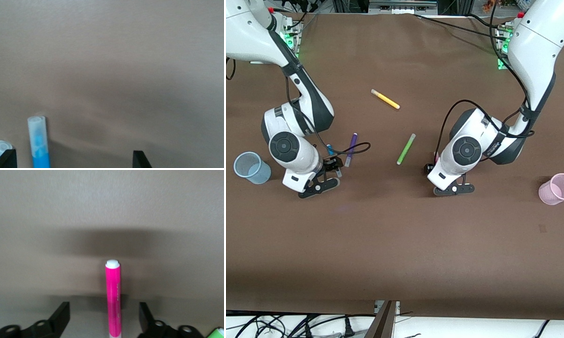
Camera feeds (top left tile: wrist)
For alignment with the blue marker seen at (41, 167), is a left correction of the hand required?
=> yes
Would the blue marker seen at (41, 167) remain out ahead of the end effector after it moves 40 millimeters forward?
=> no
